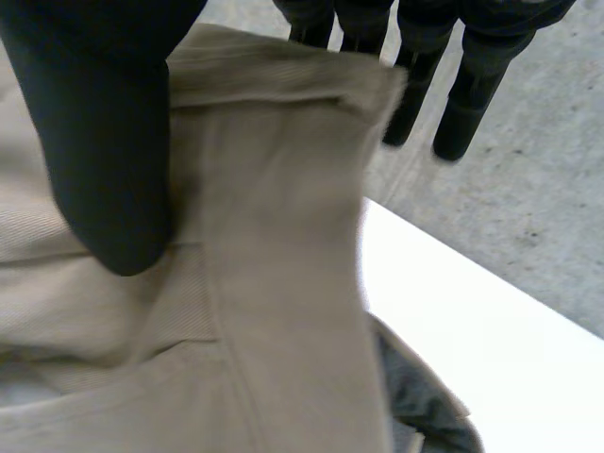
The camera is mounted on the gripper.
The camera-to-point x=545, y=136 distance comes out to 49 centimeters.
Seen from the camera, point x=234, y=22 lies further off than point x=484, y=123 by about 22 centimeters.
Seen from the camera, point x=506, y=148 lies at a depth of 52 centimeters.
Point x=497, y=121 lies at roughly 52 centimeters from the camera.
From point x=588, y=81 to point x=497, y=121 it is 11 centimeters.
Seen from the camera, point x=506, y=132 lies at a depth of 52 centimeters.
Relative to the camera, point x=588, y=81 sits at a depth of 46 centimeters.
